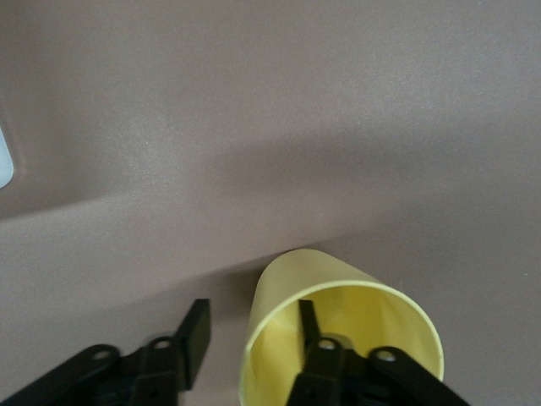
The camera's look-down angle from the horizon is 82°.
